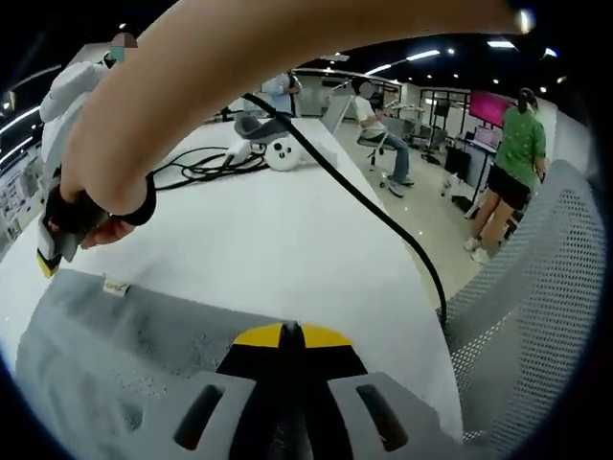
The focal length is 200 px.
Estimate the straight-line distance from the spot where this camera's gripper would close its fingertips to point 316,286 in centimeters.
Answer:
3.7

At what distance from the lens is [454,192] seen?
96.59 inches

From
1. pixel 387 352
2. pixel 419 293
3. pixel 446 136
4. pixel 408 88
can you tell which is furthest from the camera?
pixel 408 88

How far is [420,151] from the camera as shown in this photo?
434.4 cm

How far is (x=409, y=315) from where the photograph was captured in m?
0.13

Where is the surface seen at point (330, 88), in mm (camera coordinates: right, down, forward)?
(919, -4376, 4967)

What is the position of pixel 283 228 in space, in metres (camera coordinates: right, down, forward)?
(-0.018, -0.005, 0.217)

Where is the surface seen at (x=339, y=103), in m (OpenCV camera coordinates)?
(0.211, -0.701, 0.926)

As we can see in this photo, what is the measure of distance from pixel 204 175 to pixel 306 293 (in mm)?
309

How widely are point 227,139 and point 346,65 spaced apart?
6379 millimetres

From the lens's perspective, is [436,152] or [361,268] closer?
[361,268]

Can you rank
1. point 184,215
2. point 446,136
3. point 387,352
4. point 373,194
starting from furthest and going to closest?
point 446,136 > point 373,194 > point 184,215 > point 387,352

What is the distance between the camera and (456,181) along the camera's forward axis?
2878 mm

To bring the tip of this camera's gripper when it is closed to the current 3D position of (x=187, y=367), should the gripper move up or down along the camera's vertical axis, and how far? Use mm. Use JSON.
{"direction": "down", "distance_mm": 34}

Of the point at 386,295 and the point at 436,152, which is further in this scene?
the point at 436,152

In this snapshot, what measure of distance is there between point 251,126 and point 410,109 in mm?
5678

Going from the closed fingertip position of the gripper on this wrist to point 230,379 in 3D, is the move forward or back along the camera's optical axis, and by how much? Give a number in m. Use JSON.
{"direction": "back", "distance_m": 0.068}

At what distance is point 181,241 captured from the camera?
0.19 meters

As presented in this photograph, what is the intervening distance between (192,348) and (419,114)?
6.20 m

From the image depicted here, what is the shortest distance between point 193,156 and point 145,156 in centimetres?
50.6

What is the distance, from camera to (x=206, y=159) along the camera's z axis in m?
0.42

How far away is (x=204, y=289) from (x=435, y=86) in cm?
706.7

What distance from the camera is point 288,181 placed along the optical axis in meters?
0.32

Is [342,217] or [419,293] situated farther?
[342,217]

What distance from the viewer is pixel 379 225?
22.9 cm

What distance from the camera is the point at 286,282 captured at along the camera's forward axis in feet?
0.52

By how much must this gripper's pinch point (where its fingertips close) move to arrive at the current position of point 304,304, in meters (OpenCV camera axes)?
(0.005, 0.001, 0.018)
